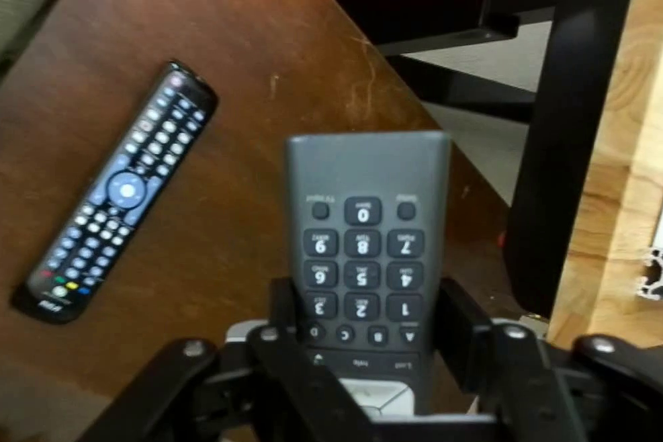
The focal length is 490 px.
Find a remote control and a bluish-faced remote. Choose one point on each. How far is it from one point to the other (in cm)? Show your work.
Remote control: pixel (368, 259), depth ≈ 15.4 cm
Bluish-faced remote: pixel (115, 194), depth ≈ 35.5 cm
Gap across the image ≈ 14.9 cm
Depth gap = 35.5 - 15.4 = 20.1 cm
Total distance = √(gap across the image² + depth gap²) = √(14.9² + 20.1²) = 25.0 cm
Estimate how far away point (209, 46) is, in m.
0.39
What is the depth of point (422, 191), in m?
0.15
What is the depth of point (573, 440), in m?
0.08
